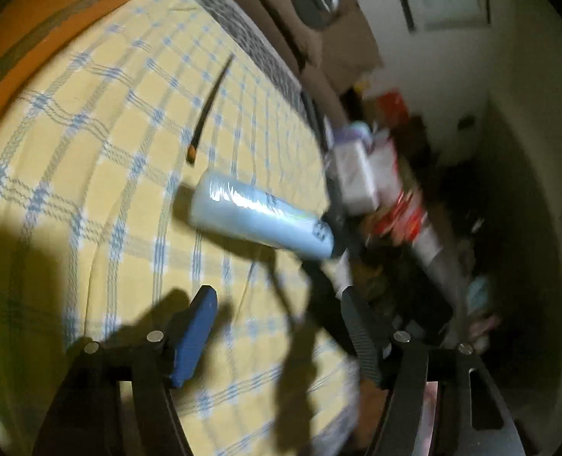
Operator: what is distance of the yellow checked tablecloth at pixel (91, 144) to the camera
Robot: Estimated at 8.7cm.
Operator: What distance separates the thin black paintbrush at pixel (205, 111) from the light-blue spray can at pixel (258, 220)?
Robot: It's about 12.4cm.
Operator: In the actual world, pixel (182, 256) is how far from the yellow checked tablecloth at pixel (91, 144)?
Robot: Approximately 8.7cm.
Operator: Work out which of the thin black paintbrush at pixel (205, 111) and the white tissue pack at pixel (356, 173) is closer to the camera.
Robot: the thin black paintbrush
Operator: I'd like to know which is nearer the camera: pixel (229, 347) or pixel (175, 366).
Robot: It's pixel (175, 366).
Operator: depth of the light-blue spray can at pixel (258, 220)
Robot: Depth: 14.1cm.
Operator: How far is pixel (302, 416) from where the picture was taken?
Robot: It's 20.1cm away.
Operator: What depth would a depth sensor at the camera report for pixel (97, 194)?
Robot: 9.1cm, roughly.
